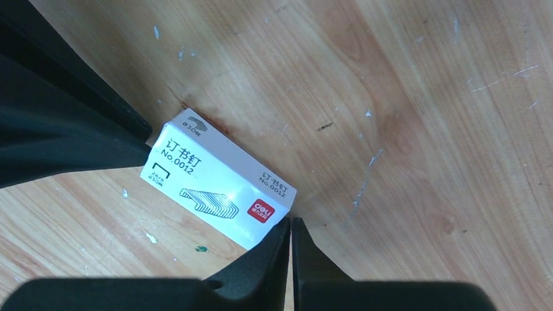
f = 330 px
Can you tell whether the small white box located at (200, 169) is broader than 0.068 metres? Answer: No.
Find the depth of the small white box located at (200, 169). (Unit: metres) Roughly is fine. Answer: Roughly 0.12 metres from the viewpoint.
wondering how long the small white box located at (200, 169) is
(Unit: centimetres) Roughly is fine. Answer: My estimate is 5 centimetres.
